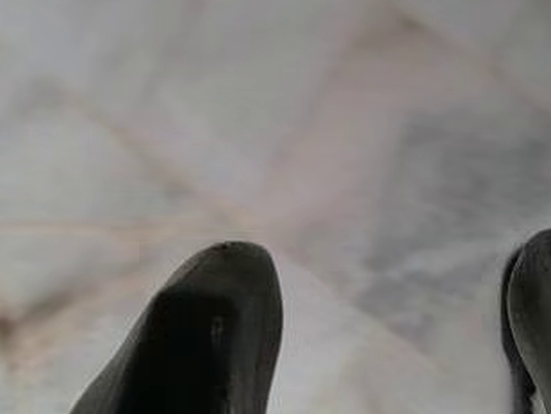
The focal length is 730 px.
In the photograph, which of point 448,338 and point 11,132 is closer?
point 448,338

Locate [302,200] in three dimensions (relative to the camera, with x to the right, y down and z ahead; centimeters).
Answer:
(2.7, -0.6, 69.9)

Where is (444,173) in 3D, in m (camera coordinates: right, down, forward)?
(0.161, -0.031, 0.675)

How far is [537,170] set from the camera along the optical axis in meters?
0.660

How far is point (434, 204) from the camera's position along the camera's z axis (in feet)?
2.210

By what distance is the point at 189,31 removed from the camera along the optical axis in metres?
0.771

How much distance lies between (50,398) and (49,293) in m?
0.102

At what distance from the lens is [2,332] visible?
2.466ft

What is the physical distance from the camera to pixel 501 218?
660 millimetres

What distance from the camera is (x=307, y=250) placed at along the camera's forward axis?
694mm

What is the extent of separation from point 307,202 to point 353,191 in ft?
0.150

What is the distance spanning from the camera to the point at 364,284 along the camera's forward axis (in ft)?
2.233

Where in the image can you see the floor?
(357, 90)

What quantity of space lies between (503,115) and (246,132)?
250 millimetres

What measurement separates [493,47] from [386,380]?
338mm

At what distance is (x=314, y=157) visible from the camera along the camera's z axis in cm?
70.2
